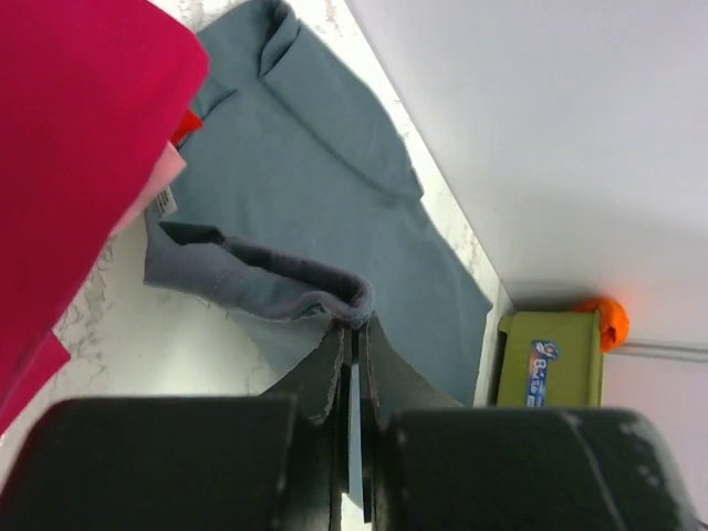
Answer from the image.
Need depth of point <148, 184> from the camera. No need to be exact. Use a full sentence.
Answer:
Point <148, 184> appears at a camera distance of 17 cm.
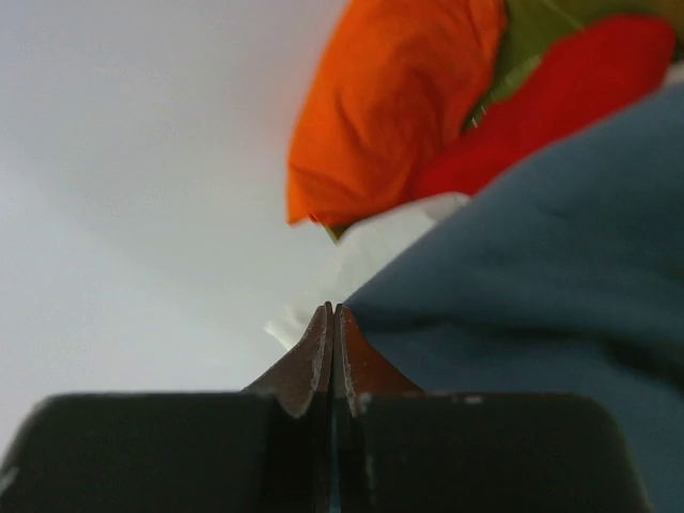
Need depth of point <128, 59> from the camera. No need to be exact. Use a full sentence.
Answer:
Point <128, 59> appears at a camera distance of 33 cm.
